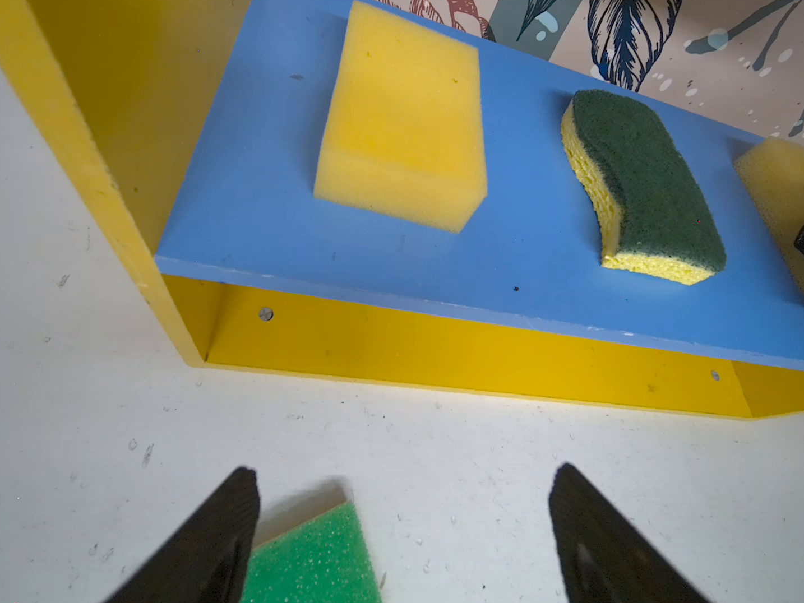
Operator: Would turning the camera left reduce the error in centring the blue board near column 274, row 217?
Robot: yes
Operator: If the blue board near column 274, row 217 were pushed directly away from the centre of the photo, which way would it move in the image, right or left?
Robot: left
